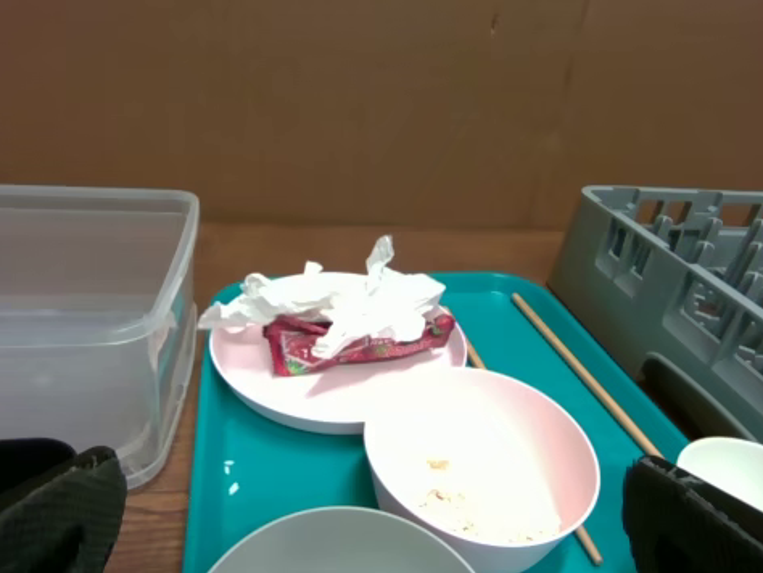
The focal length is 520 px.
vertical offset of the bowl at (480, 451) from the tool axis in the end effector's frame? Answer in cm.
down 15.4 cm

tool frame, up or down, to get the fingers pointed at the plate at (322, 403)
down

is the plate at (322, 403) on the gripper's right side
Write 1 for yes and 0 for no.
0

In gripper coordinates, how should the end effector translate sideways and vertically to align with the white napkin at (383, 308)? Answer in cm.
right 0.5 cm, down 10.6 cm

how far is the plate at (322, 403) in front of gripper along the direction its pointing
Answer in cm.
approximately 21.0 cm

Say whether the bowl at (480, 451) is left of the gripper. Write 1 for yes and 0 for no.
0

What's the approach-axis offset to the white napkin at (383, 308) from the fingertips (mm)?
approximately 265 mm

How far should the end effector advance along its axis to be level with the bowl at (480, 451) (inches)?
approximately 6.7 in

